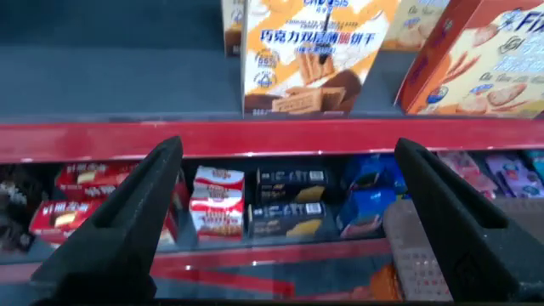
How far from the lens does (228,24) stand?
0.323 metres

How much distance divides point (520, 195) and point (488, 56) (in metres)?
0.702

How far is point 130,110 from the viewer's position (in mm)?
287

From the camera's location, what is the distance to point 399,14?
14.41 inches

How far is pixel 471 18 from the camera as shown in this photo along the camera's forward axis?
23.4 centimetres

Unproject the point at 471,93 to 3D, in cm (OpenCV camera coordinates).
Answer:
(22.0, -6.4, 30.1)

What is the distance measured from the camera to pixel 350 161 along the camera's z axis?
66.8 centimetres

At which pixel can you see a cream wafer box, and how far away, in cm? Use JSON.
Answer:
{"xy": [310, 51], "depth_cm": 23.4}

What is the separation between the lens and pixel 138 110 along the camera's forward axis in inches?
11.27

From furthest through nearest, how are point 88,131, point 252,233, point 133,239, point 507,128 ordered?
point 252,233
point 507,128
point 88,131
point 133,239

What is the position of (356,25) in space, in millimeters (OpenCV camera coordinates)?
(68, -102, 220)

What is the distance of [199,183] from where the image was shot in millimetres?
556

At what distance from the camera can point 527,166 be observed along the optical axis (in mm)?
794

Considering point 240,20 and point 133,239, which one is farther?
point 240,20

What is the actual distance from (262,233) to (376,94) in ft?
1.303

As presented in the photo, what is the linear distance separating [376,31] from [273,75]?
0.092 m

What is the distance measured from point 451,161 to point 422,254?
58.6cm

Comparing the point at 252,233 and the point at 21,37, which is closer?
the point at 21,37
